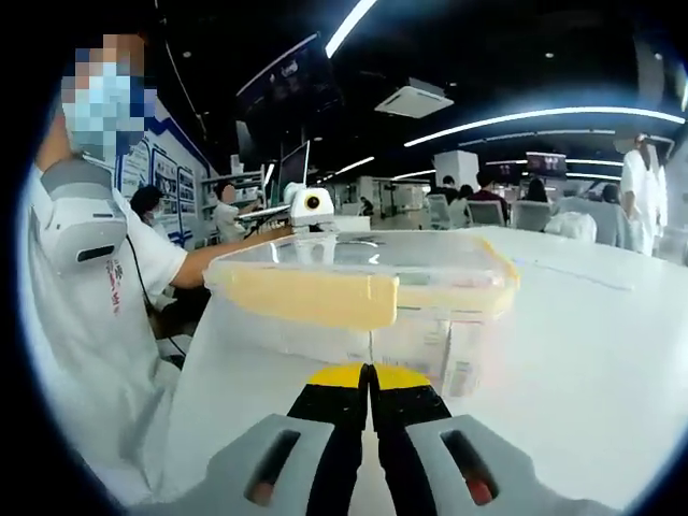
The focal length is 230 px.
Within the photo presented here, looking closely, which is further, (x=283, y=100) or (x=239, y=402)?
(x=283, y=100)

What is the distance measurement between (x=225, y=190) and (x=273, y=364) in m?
2.674

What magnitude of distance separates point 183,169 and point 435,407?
4305mm

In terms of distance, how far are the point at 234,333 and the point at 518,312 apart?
0.335 metres

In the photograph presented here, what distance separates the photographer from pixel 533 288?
27.9 cm

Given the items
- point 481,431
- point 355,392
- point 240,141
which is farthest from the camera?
point 240,141

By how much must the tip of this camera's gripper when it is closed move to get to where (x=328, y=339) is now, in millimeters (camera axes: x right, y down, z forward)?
(-38, 4, 39)

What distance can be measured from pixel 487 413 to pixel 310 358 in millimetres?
149

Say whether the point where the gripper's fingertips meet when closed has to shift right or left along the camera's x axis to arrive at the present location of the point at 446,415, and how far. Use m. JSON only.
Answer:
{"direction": "right", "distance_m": 0.018}

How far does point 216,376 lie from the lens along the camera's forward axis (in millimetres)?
150

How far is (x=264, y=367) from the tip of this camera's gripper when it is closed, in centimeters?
11.3

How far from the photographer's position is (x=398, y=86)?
8.457 ft

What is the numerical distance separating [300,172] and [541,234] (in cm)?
103.8

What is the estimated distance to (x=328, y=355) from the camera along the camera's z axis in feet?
0.567

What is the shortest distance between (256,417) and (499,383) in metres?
0.175

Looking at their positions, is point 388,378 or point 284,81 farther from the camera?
point 284,81

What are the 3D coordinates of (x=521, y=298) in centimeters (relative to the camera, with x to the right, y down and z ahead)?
(21.8, 5.0, 25.6)

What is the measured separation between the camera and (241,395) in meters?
0.135

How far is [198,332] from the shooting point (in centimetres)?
21.8

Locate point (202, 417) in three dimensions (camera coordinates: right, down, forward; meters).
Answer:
(-0.116, 0.112, 0.103)

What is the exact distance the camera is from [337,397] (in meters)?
0.077

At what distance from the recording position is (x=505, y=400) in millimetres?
112

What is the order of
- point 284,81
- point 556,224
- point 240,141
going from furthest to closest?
point 240,141 → point 556,224 → point 284,81

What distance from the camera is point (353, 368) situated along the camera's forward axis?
0.336 feet

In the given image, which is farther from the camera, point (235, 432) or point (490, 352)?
point (490, 352)

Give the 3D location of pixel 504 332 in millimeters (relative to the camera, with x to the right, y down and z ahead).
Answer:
(143, 71, 190)

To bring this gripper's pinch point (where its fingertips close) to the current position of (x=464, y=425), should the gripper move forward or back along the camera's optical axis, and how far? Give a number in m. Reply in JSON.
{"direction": "back", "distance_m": 0.071}
